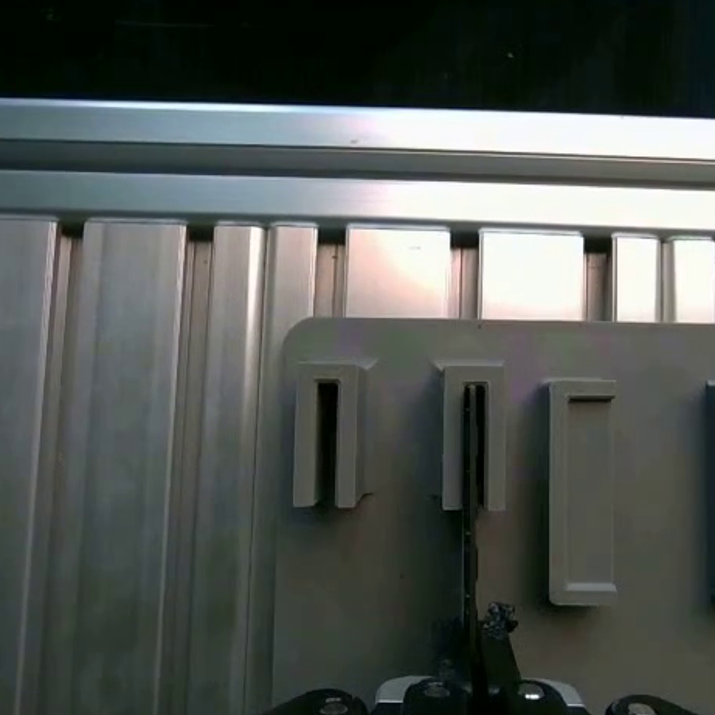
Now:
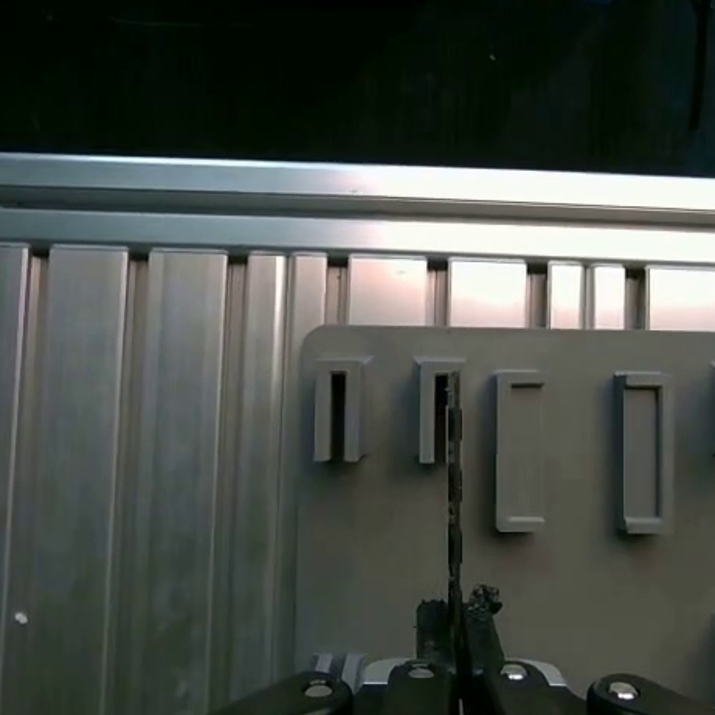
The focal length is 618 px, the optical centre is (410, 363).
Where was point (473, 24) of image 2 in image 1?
[491, 22]
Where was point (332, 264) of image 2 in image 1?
[326, 239]
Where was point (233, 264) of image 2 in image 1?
[196, 239]
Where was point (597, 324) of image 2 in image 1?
[680, 317]
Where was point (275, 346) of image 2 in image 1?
[248, 346]
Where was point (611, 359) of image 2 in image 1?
[704, 363]
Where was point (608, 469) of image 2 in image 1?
[701, 514]
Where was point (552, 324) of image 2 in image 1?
[619, 317]
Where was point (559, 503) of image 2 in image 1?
[633, 561]
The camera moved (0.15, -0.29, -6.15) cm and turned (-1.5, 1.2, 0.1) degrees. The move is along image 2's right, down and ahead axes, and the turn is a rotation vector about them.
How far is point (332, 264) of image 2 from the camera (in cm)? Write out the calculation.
Match in image 1: (326, 239)
Lens distortion: small
With the camera's turn undone = (326, 239) rotated by (1.5, -1.2, -0.1) degrees = (312, 222)
Shift in y = 222 − 264 = -42 px
Pixels from centre = 222 − 363 = -141 px
Depth = (focal length × move down − pixels from centre × move ahead) ÷ shift = (618 × (-0.29) − (-141) × (-6.15)) ÷ (-42) = (-179.22 − 867.15) ÷ (-42) = -1046.37 ÷ (-42) = 24.9 cm
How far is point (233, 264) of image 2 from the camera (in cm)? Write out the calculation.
Match in image 1: (196, 239)
Lens distortion: small
With the camera's turn undone = (196, 239) rotated by (1.5, -1.2, -0.1) degrees = (180, 221)
Shift in x = 180 − 233 = -53 px
Pixels from centre = 180 − 410 = -230 px
Depth = (focal length × move right − pixels from centre × move ahead) ÷ shift = (618 × 0.15 − (-230) × (-6.15)) ÷ (-53) = (92.7 − 1414.5) ÷ (-53) = -1321.8 ÷ (-53) = 24.9 cm
